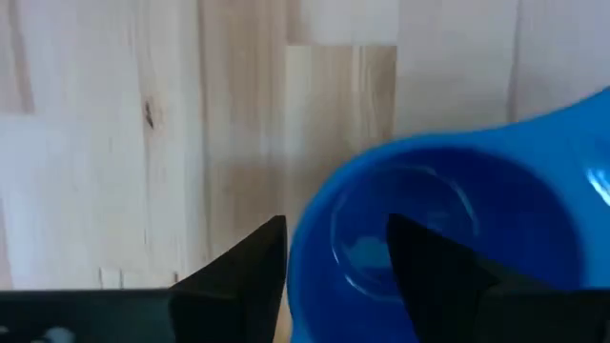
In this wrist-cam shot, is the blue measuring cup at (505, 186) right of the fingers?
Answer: Yes.
